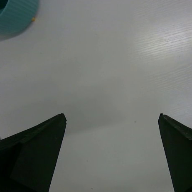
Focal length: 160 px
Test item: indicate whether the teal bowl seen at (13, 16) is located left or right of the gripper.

Left.

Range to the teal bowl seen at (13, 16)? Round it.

24 cm.

